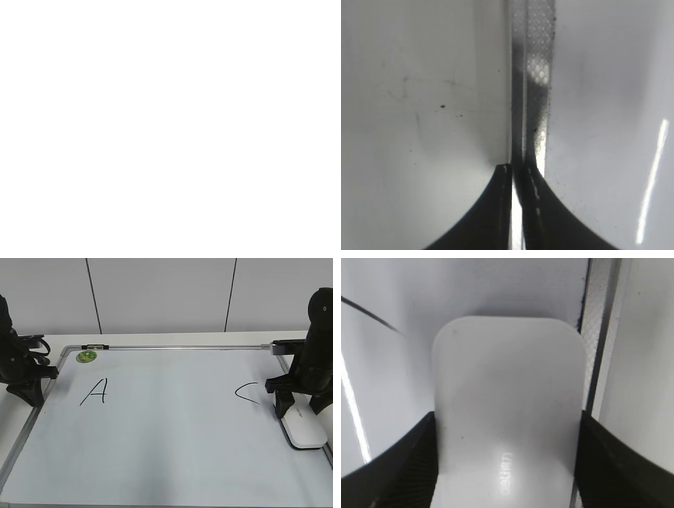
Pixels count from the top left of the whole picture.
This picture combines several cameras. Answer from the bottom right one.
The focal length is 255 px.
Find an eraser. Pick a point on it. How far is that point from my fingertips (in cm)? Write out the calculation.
Where the fingertips would meet: at (506, 427), depth ≈ 12.1 cm
Eraser: at (507, 372), depth ≈ 9.9 cm
Ahead = object depth - fingertip depth = 9.9 - 12.1 = -2.2 cm
Right of the fingertips ≈ 0.1 cm
Down from the fingertips ≈ -2.6 cm
Straight-line distance = √(ahead² + right² + down²) = √((-2.2)² + 0.1² + (-2.6)²) = 3.4 cm
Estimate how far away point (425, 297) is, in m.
0.125
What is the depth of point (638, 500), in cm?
5.9
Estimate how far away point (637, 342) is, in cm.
14.3
